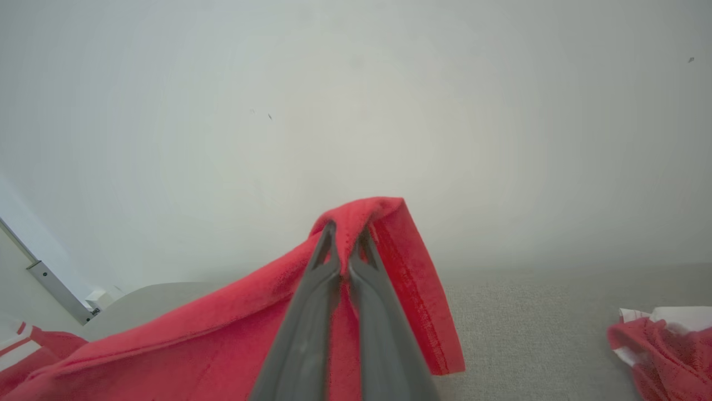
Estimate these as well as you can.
> Point (513, 307) or point (628, 382), which one's closer?
Point (628, 382)
> By how much does the camera's distance to point (570, 309) exceed its distance to point (651, 383)?
Around 2.6 inches
> Find how much deeper point (622, 278) is than point (504, 386) in this image.
Around 2.9 inches
> Between point (651, 383) and point (628, 382), what's the distance?
Around 0.6 inches
> Tell me if point (615, 306) is beyond 4.5 inches from the camera. Return a boolean.
True
> Distance between point (513, 307) and point (570, 309) please
Around 2.0 inches
